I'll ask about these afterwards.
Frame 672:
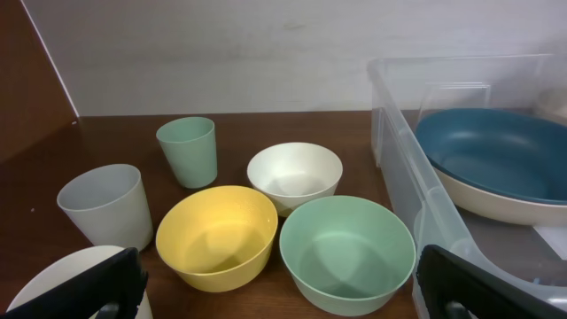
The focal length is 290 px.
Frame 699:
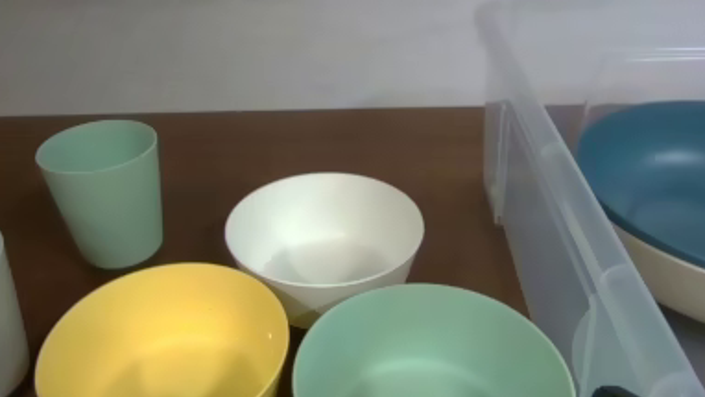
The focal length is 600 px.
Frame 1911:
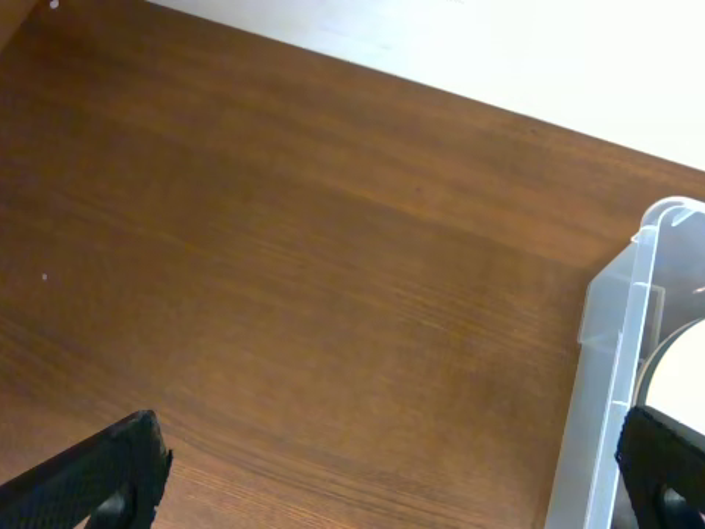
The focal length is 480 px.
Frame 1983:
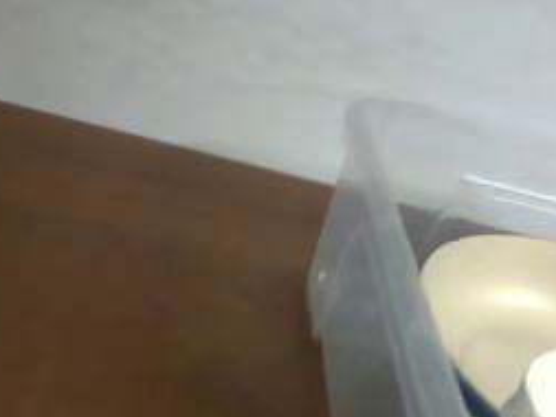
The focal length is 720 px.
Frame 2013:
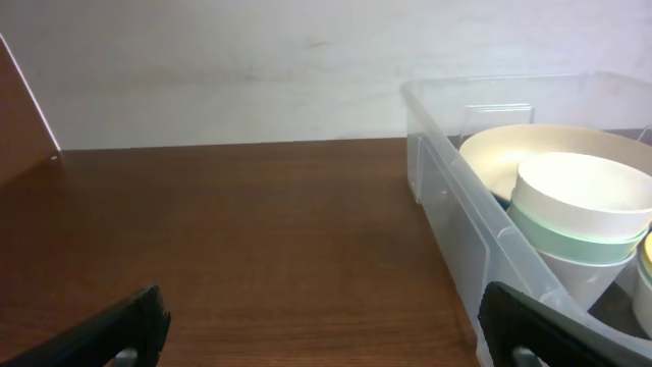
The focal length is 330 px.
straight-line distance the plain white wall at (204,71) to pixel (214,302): 16.4in
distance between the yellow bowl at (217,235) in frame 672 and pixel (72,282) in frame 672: 9.8in
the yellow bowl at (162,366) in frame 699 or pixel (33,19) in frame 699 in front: The yellow bowl at (162,366) in frame 699
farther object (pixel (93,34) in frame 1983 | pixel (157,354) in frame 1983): Pixel (93,34) in frame 1983
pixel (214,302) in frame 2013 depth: 12.3in
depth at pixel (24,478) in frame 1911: 2.8in
